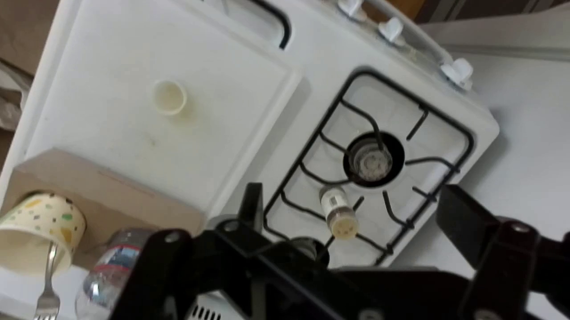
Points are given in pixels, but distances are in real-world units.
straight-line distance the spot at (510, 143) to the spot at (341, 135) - 28.2 centimeters
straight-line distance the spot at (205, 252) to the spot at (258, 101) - 33.8 centimeters
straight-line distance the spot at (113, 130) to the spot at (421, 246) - 51.6 centimeters
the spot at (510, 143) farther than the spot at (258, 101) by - 10.1 centimeters
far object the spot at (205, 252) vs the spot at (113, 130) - the spot at (113, 130)
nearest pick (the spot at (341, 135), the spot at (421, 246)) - the spot at (341, 135)
